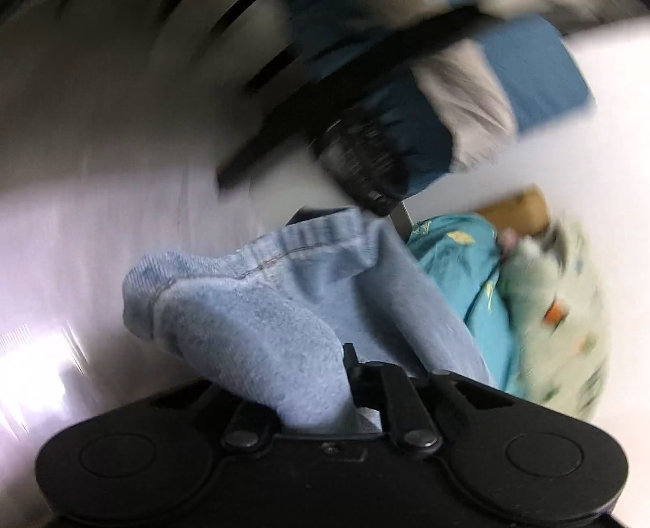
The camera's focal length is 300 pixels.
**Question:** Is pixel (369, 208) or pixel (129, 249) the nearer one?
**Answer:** pixel (129, 249)

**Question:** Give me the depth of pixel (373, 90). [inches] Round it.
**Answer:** 14 inches

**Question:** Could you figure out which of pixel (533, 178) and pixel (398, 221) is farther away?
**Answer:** pixel (398, 221)

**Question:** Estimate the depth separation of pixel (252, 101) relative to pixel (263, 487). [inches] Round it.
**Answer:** 24 inches

